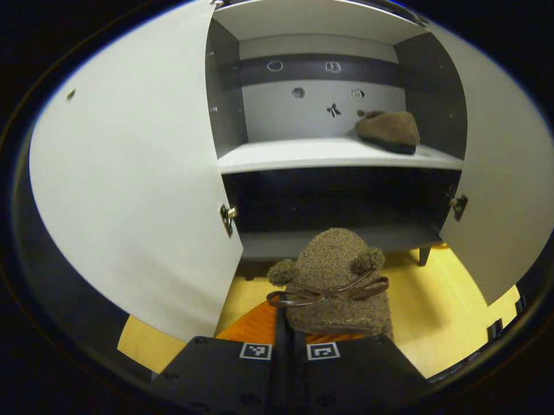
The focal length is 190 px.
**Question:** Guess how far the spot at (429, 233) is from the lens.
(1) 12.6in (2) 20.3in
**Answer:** 1

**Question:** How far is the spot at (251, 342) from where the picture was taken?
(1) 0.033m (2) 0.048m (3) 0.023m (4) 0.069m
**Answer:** 4

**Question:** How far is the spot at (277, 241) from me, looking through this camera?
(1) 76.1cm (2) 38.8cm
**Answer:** 2

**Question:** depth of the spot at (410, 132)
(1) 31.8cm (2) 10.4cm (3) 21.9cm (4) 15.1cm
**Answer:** 3

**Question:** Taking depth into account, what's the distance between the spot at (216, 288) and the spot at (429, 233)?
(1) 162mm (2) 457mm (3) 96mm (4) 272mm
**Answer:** 2

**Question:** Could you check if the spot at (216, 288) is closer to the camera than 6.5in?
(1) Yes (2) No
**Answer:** 2

